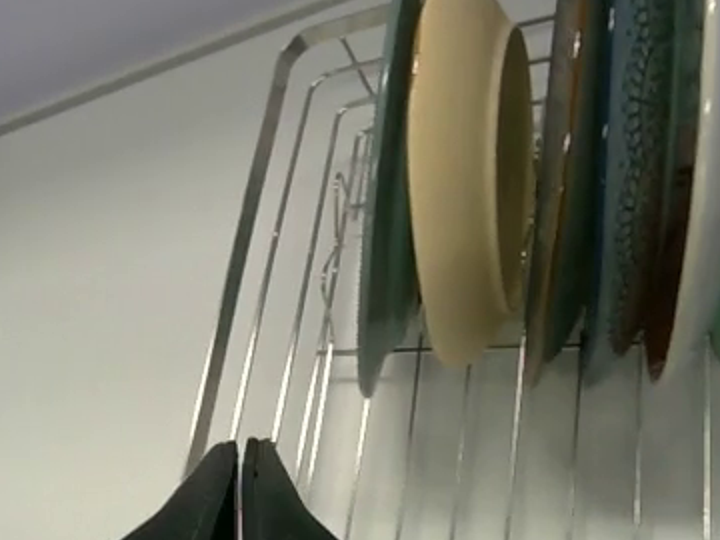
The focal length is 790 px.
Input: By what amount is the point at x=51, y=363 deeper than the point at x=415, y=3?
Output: About 328 mm
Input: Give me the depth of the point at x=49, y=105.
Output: About 849 mm
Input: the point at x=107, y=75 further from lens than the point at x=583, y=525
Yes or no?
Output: Yes
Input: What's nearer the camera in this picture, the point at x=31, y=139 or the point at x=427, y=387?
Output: The point at x=427, y=387
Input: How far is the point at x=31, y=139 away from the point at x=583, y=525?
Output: About 677 mm
